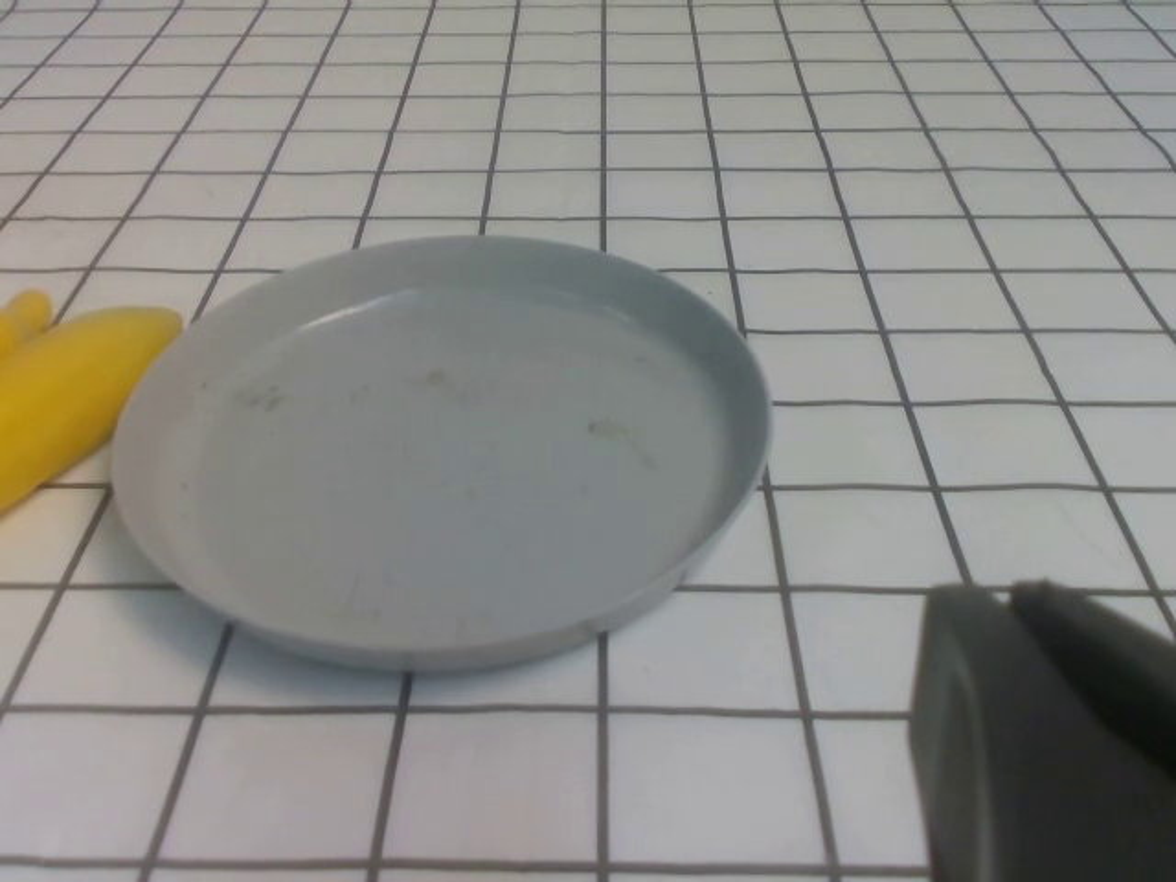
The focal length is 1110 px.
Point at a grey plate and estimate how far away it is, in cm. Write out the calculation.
Location: (441, 460)
Endpoints: (112, 473), (768, 435)
Apparent span = sqrt((768 - 112)**2 + (473 - 435)**2) = 657 px
True span ~ 19.3 cm
Distance = focal length * true span / apparent span = 1110 * 19.3 / 657 = 32.6 cm
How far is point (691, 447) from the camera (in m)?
0.353
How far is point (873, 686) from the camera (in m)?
0.289
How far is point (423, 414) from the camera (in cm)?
36.8
